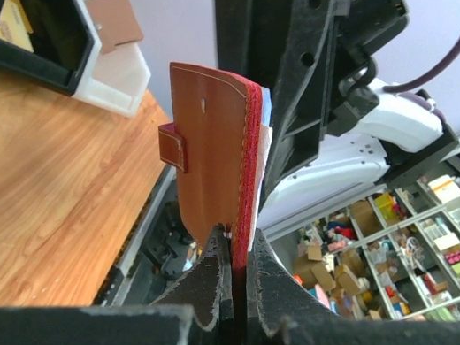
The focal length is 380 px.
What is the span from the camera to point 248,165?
104 millimetres

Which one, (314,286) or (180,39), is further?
(314,286)

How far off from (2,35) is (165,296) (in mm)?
403

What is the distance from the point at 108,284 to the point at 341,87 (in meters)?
0.29

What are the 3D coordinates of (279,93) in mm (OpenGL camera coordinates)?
(27, 42, -207)

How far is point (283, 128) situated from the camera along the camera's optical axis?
0.667 feet

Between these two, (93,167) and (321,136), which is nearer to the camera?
(321,136)

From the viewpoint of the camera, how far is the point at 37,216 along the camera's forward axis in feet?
1.13

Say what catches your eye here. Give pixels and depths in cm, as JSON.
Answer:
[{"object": "card holder", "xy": [214, 156], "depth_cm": 13.1}]

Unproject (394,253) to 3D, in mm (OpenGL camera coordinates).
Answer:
(2034, -998, -4586)

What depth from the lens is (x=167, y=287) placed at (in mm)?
452

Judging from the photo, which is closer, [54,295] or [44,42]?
[54,295]

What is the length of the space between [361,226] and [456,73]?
473.1 cm

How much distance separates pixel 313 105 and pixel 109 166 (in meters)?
0.33

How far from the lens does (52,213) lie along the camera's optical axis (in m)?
0.36

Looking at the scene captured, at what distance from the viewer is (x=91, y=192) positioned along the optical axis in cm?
43.1

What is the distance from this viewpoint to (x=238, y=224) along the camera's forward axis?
0.349ft

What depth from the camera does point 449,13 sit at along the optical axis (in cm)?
68.5
